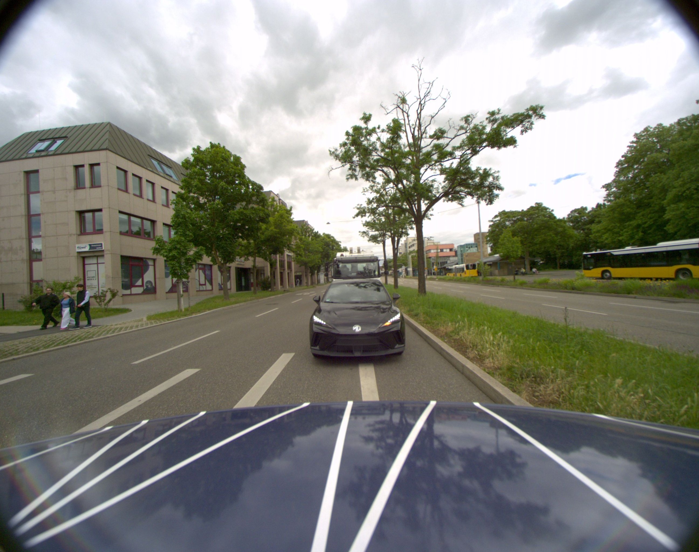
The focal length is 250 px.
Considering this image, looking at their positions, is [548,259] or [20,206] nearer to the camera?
[20,206]

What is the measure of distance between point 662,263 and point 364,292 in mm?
27443

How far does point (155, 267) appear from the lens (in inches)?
827

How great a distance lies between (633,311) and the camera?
31.2ft

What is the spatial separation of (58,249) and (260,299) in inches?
567

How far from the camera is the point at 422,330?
6839 mm

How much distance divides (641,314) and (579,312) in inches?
71.1

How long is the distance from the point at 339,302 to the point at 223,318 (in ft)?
25.3

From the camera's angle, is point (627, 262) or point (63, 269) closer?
point (63, 269)

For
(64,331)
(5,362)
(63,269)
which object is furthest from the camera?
(63,269)

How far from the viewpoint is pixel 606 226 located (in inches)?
1028

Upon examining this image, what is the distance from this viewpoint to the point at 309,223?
60.9m

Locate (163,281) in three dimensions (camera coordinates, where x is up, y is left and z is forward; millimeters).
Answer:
(-265, 16298, 21337)

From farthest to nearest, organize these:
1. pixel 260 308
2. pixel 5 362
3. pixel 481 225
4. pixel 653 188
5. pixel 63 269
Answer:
pixel 481 225 → pixel 653 188 → pixel 63 269 → pixel 260 308 → pixel 5 362

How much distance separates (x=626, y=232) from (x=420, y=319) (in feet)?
103

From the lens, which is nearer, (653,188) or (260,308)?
(260,308)

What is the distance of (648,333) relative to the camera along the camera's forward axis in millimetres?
6183

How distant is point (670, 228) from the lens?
64.5 ft

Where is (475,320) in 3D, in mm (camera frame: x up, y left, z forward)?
(-1128, -3389, 6689)

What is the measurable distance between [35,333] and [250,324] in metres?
8.75

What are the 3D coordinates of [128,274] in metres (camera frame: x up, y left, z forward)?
(0.32, 17.00, 18.77)

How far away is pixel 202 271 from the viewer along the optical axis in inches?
1062

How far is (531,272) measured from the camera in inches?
1715
